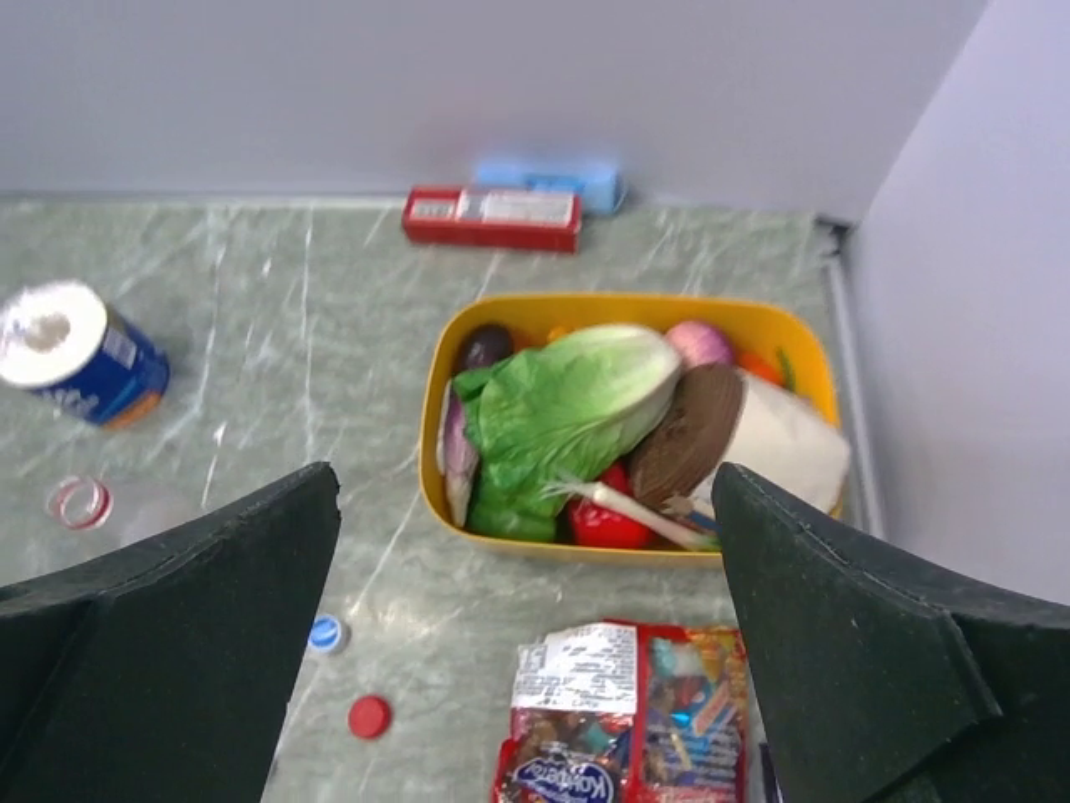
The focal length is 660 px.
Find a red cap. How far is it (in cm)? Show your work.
Location: (370, 715)
Endpoints: (348, 717), (390, 717)
Span in the image = 390 - 348 = 42 px
True span ≈ 3.4 cm
Depth = focal length × true span / span in the image = 660 × 3.4 / 42 = 53.4 cm
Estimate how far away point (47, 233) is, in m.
0.760
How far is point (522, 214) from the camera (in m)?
0.682
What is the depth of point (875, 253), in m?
0.664
